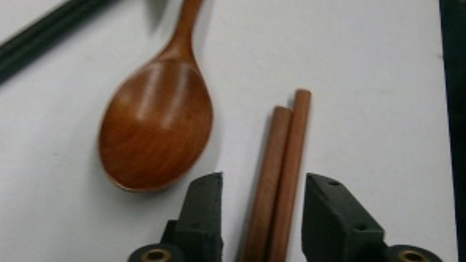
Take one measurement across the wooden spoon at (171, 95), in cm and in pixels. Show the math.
Actual size ≈ 3.8 cm
Edges: (136, 71), (211, 123)
Size in pixels = √((211 - 136)² + (123 - 71)²) = 91 px
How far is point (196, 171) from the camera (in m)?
0.139
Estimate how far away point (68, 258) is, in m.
0.120
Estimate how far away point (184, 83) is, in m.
0.138
